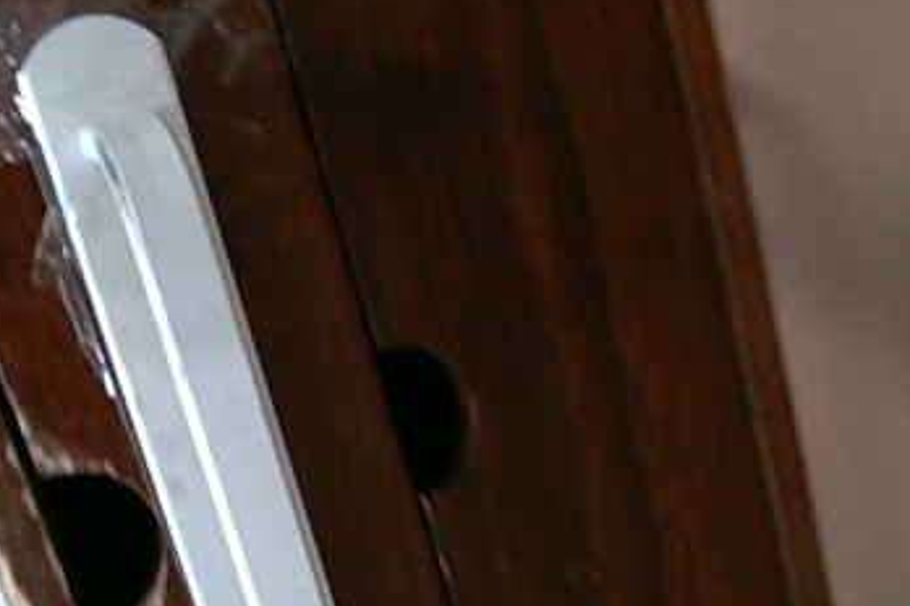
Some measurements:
- In the left-right direction, how far is the white bar handle at (x=192, y=447) from the fingers?
(A) 0.020 meters right (B) 0.020 meters left
- B
- How much further along its pointing direction must the tool tip go to reach the level of the white bar handle at (x=192, y=447)?
(A) 0.036 meters (B) 0.058 meters
- B
